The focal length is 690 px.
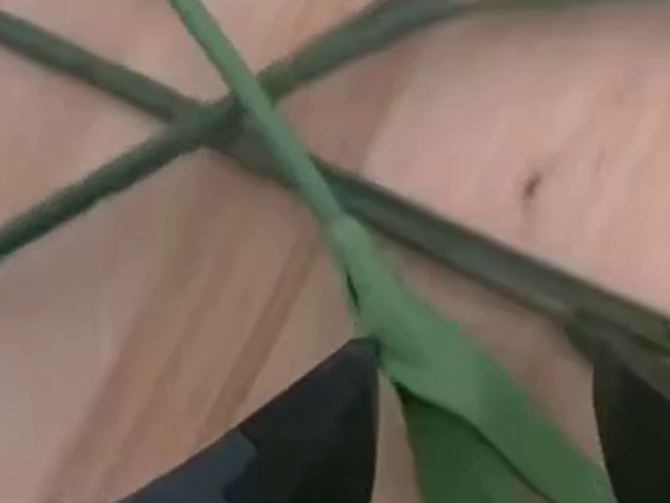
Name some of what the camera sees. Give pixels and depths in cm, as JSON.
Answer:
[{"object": "green stem", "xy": [446, 380], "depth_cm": 11.1}]

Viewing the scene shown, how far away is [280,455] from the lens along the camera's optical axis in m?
0.069

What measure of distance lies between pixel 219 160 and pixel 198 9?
2.8 cm

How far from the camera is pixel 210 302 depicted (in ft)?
0.410

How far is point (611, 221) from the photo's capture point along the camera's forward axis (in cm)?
12.2

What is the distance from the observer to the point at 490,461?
0.115 m

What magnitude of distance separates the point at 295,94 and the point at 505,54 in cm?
3.9

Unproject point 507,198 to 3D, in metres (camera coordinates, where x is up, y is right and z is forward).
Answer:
(0.010, 0.032, 0.123)

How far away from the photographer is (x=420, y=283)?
0.122m

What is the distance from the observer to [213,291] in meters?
0.125

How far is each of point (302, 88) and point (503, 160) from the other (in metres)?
0.039

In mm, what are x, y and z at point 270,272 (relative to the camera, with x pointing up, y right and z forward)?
(-4, -11, 125)

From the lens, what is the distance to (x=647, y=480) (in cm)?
8.2

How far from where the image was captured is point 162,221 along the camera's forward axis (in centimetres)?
12.6
